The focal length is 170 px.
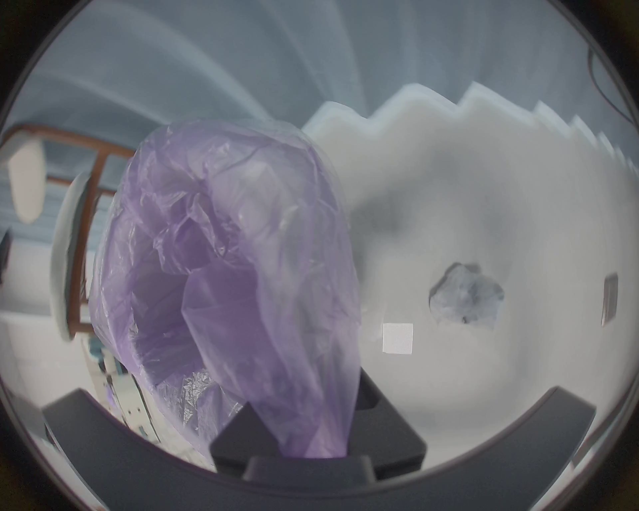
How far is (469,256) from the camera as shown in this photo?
0.783 feet

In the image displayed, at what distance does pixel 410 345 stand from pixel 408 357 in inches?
0.89

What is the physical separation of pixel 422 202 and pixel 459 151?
0.480 feet

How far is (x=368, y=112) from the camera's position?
0.962ft

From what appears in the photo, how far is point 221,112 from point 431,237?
21.08 inches

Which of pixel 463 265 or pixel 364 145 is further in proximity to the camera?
pixel 364 145

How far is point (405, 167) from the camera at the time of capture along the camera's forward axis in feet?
0.981

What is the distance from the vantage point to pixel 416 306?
0.270m

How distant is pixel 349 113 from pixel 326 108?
6.0 centimetres

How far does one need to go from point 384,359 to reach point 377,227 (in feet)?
0.820

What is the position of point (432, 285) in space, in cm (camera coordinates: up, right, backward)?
(-5.1, 19.9, -26.2)

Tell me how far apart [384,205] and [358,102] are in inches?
8.73

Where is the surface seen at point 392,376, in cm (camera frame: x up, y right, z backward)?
(-22.4, 14.1, -26.7)

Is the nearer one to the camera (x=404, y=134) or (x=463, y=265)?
(x=463, y=265)

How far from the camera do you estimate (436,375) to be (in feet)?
0.759

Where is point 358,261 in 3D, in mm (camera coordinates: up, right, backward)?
(-11, 79, -324)

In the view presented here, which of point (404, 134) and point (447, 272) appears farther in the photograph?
point (404, 134)

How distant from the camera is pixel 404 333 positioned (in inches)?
10.66

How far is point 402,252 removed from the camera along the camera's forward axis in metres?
0.292

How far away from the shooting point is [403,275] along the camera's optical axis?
0.287 metres

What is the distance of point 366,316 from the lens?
30.7 centimetres
